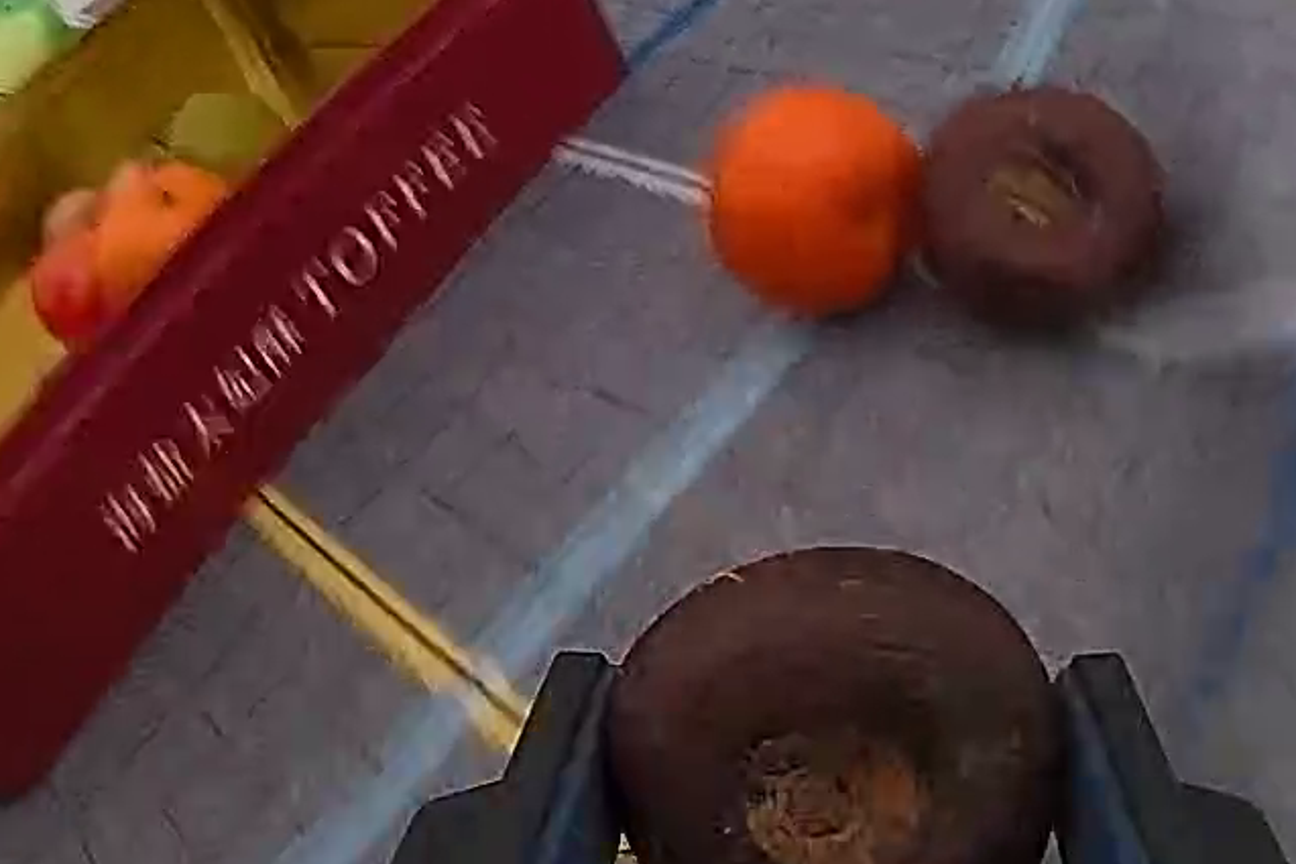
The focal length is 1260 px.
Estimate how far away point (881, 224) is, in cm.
20.6
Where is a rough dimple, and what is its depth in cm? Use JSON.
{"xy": [839, 793], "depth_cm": 10.2}
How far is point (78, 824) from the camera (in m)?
0.183
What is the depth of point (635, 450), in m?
0.214
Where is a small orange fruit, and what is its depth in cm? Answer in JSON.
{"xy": [810, 198], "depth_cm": 20.1}
